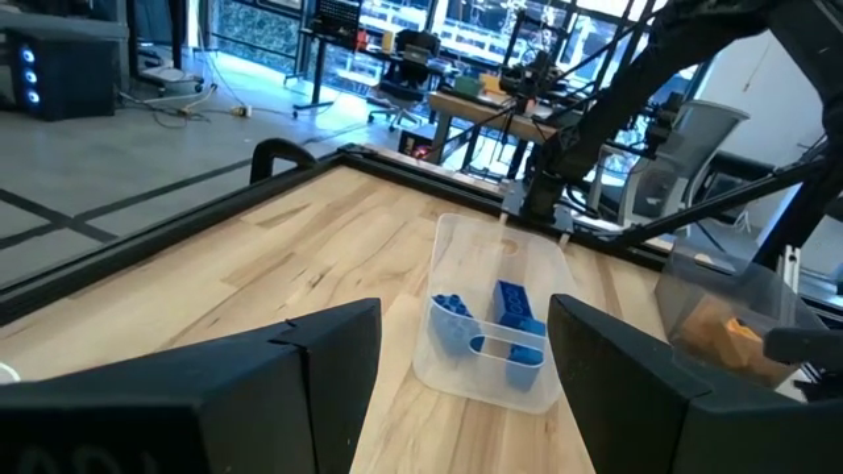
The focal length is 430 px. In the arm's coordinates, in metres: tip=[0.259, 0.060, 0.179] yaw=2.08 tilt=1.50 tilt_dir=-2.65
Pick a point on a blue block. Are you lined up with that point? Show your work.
Blue block: at (510, 300)
Going straight down, the gripper lands: below the picture
Gap right in the picture ≈ 0.123 m
Gap up in the picture ≈ 0.302 m
Picture right, in the arm's axes = (cos(yaw), sin(yaw)) = (cos(2.08), sin(2.08)) = (-0.487, 0.873)
Picture up, in the arm's axes = (-sin(yaw), cos(yaw)) = (-0.873, -0.487)
Move = gap right × picture right + gap up × picture up = 0.123 × (-0.487, 0.873) + 0.302 × (-0.873, -0.487) = (-0.324, -0.040) m
Goal = tip + move = (0.259, 0.060) + (-0.324, -0.040) = (-0.065, 0.020) m
Distance to move = √((-0.324)² + (-0.040)²) = 0.326 m
Lined up (within 0.02 m)? 0.326 ≥ 0.02, so no
